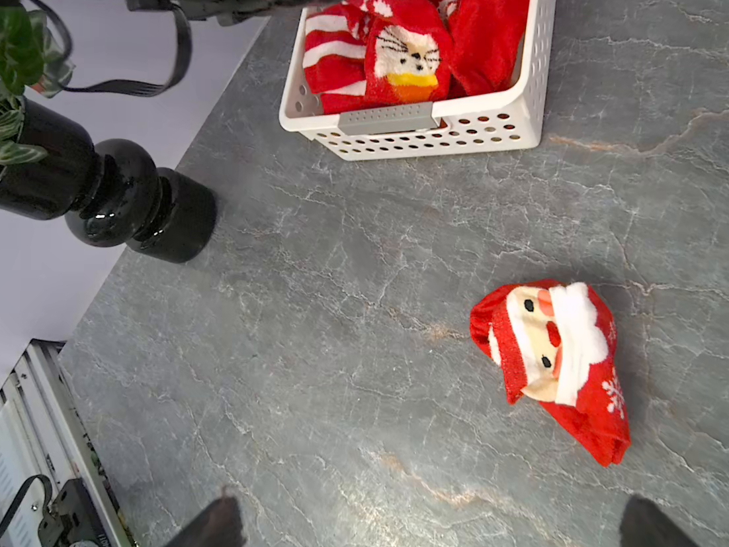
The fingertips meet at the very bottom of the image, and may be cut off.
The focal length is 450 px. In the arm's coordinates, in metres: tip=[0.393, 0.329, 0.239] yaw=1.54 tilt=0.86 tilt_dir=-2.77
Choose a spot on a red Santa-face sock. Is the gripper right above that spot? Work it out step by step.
Red Santa-face sock: pixel (544, 326)
Going straight down, the gripper lands at: (568, 462)
Gap right in the image ≈ -0.003 m
Gap up in the image ≈ 0.077 m
Image right, in the arm's axes = (cos(yaw), sin(yaw)) = (cos(1.54), sin(1.54)) = (0.031, 1.000)
Image up, in the arm's axes = (-sin(yaw), cos(yaw)) = (-1.000, 0.031)
Move = gap right × image right + gap up × image up = -0.003 × (0.031, 1.000) + 0.077 × (-1.000, 0.031) = (-0.077, -0.001) m
Target = tip + move = (0.393, 0.329) + (-0.077, -0.001) = (0.316, 0.328) m
Length of the move = √((-0.077)² + (-0.001)²) = 0.077 m
Lined up (within 0.02 m)? 0.077 ≥ 0.02, so no
